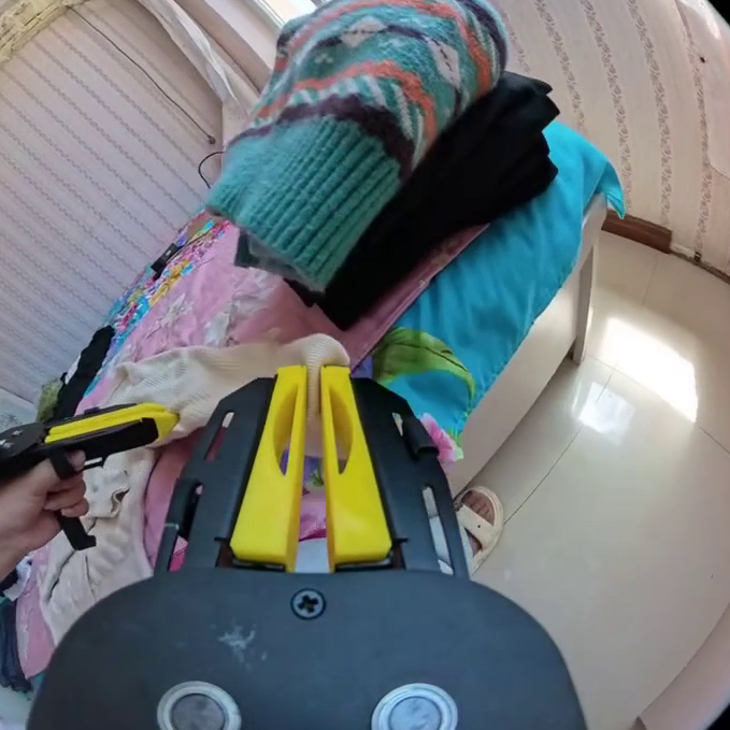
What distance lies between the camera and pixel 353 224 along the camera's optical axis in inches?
7.71

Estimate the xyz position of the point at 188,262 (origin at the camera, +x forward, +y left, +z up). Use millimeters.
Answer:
(928, 622, 375)

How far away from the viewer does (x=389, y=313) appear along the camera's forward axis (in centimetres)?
30.3

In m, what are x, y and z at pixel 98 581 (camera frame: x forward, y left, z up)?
(0.281, 0.410, -0.355)

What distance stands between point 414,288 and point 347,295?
7.0 centimetres

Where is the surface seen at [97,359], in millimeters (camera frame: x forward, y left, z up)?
(942, 1110, 27)

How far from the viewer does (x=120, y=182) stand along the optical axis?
1269 mm

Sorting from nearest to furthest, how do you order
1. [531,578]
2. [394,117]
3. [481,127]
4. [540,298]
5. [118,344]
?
[394,117], [481,127], [540,298], [531,578], [118,344]

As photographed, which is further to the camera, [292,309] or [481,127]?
[292,309]

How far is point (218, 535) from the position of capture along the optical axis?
5.5cm

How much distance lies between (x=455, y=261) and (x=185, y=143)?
2.085m

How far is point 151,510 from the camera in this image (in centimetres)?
31.0

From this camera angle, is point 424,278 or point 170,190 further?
point 170,190

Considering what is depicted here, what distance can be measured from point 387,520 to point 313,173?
20.4 cm

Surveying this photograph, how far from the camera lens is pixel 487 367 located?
324mm

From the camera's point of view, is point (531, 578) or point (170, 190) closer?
point (531, 578)

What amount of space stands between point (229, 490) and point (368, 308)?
0.862 ft

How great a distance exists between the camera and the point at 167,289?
89.8 cm

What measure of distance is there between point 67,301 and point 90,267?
29.8 cm

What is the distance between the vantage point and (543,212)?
1.020 feet

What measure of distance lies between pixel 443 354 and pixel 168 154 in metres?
2.139

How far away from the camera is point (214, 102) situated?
1.340m

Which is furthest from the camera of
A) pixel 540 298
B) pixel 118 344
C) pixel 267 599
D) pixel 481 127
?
pixel 118 344
